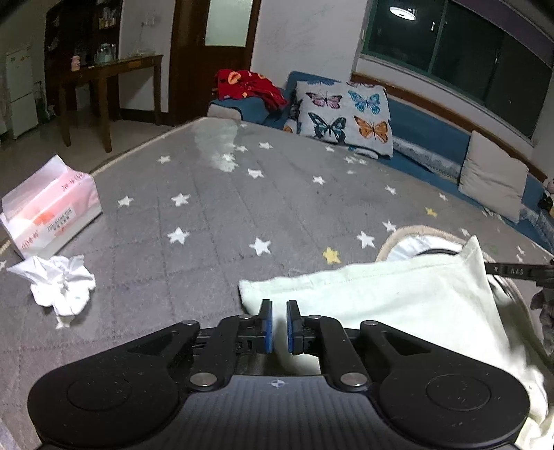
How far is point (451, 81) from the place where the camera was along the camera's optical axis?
5.628ft

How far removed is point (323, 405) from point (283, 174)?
1.227 feet

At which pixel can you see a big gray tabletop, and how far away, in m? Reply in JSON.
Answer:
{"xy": [215, 208], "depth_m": 0.308}

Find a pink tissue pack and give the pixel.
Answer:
(48,208)

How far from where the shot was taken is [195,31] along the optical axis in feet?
5.729

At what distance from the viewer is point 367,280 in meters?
0.229

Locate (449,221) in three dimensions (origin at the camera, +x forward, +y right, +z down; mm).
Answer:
(395, 307, -39)

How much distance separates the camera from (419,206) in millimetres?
407

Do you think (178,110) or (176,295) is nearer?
(176,295)

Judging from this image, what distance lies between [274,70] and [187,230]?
6.404 feet

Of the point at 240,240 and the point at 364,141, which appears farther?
the point at 364,141

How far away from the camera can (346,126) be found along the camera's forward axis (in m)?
1.364

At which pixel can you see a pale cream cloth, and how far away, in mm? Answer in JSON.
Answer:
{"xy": [398, 305], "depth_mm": 213}

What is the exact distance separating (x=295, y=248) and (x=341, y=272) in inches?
2.56

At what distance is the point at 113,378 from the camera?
5.2cm

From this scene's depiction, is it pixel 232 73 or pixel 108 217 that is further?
pixel 232 73

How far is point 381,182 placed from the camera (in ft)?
1.457

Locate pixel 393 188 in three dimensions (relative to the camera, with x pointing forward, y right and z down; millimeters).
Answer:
(437, 208, -102)

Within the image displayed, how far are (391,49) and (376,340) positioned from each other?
2732 millimetres

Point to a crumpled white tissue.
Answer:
(59, 284)

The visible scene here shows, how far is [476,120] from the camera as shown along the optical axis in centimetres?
171.7
